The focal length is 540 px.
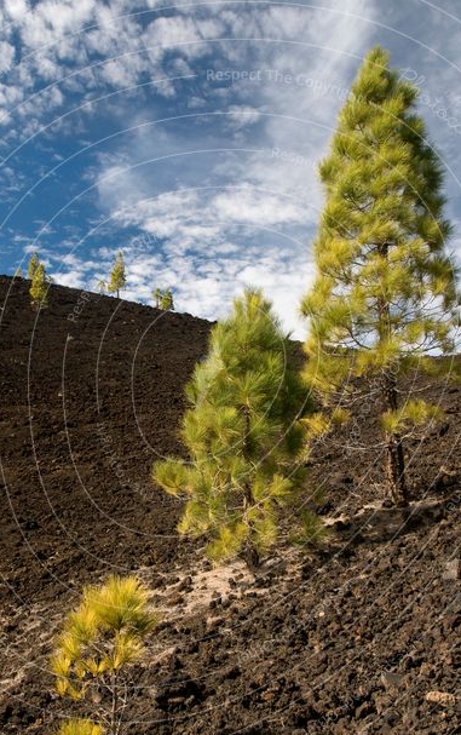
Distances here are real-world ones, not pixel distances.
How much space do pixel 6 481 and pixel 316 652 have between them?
40.0 feet

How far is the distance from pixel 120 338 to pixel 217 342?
2941 cm

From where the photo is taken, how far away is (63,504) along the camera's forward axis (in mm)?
14284

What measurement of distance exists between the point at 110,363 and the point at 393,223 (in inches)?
872

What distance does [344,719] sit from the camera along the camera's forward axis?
479 centimetres

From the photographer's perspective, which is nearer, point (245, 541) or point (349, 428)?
point (245, 541)

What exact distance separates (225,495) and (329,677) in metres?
3.44

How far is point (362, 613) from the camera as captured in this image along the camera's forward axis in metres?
6.53

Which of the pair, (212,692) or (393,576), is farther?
(393,576)

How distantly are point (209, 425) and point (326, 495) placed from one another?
166 inches

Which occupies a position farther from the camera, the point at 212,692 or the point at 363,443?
the point at 363,443

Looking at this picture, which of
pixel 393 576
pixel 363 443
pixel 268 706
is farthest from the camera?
pixel 363 443

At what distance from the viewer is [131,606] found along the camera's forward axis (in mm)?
4547

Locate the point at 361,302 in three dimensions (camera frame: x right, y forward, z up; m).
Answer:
(2.20, 9.31, 1.08)

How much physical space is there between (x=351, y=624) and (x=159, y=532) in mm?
6851

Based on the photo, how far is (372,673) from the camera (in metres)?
5.34

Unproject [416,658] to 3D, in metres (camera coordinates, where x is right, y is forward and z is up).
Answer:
(1.88, 5.32, -2.94)

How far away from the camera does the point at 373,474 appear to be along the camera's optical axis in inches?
472

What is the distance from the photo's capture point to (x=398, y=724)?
4524mm

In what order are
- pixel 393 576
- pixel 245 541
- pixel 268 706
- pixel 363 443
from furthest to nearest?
pixel 363 443 → pixel 245 541 → pixel 393 576 → pixel 268 706

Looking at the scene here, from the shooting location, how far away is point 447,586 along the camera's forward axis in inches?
252

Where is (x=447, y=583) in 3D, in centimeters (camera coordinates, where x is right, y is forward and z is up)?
(263, 647, -262)

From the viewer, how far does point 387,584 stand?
23.1 feet
